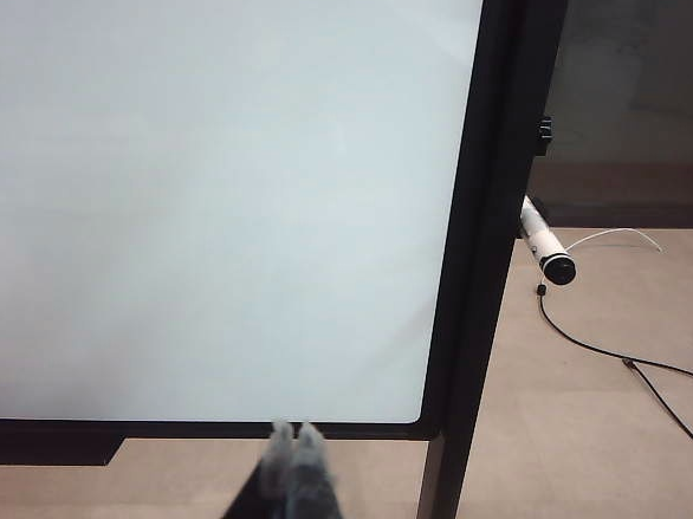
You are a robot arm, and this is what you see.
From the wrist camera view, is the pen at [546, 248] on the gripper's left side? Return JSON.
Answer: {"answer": false}
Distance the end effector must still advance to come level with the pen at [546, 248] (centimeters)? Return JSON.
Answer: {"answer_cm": 17.7}
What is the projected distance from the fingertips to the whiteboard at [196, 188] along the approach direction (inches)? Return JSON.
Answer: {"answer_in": 8.5}
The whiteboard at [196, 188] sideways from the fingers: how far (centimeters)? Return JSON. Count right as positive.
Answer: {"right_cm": -8.1}
